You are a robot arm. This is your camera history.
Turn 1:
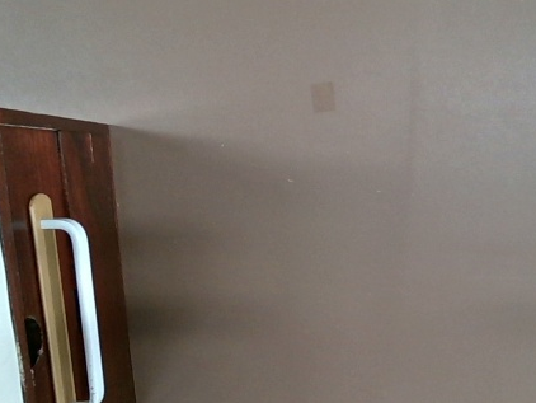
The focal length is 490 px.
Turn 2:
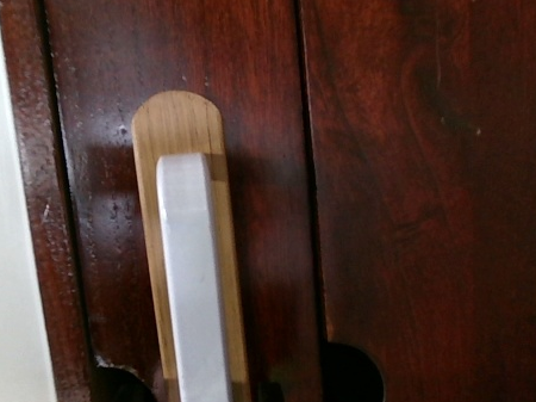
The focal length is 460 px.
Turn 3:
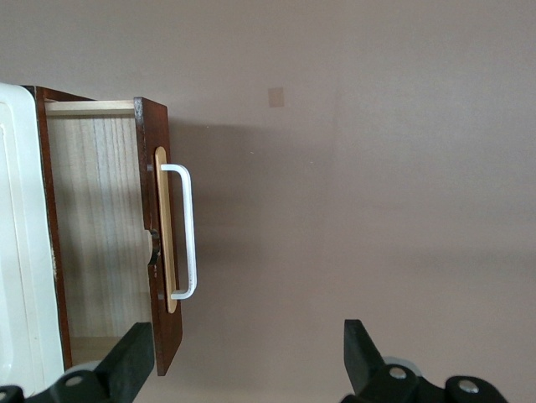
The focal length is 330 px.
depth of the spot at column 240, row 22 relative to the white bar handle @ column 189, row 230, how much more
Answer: Roughly 87 millimetres farther from the camera.
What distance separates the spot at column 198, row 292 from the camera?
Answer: 575 millimetres, roughly.
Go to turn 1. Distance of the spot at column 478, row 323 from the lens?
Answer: Around 539 millimetres.
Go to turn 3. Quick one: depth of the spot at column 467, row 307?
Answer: Depth: 557 millimetres.
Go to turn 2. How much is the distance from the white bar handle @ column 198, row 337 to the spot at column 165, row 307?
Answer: ~29 millimetres
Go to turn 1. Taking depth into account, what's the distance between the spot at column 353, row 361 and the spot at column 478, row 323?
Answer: Estimated: 149 millimetres.
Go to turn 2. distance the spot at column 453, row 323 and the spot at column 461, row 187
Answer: That's roughly 49 millimetres.
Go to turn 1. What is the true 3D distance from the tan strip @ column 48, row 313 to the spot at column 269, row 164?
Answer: Somewhere around 262 millimetres.
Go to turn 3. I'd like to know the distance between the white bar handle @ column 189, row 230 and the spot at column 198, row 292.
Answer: 215 millimetres or so.
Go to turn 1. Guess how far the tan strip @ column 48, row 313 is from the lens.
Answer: The tan strip @ column 48, row 313 sits about 397 millimetres away.
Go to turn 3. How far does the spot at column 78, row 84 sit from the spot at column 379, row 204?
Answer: Best guess: 520 millimetres.
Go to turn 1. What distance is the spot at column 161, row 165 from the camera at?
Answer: I'd estimate 548 millimetres.
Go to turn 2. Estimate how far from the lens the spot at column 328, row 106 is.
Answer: It's 157 millimetres away.
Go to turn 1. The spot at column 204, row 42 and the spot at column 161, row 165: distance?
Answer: They're about 136 millimetres apart.
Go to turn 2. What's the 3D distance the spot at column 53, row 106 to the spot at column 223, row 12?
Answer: roughly 62 millimetres
